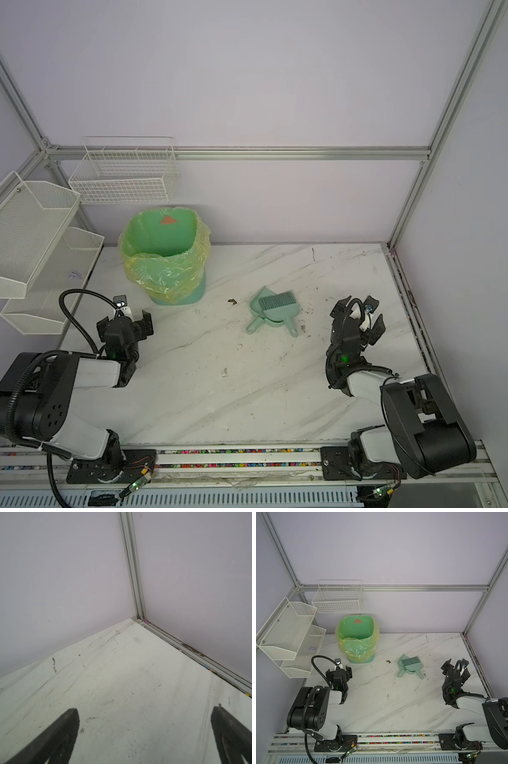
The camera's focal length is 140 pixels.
Q: Please report the left/right offset of the edge rail at 238,682 from the gripper.
A: 196 mm right
Q: Along the direction of approach, how far does the edge rail at 238,682 lie ahead of the tips?
A: 151 mm
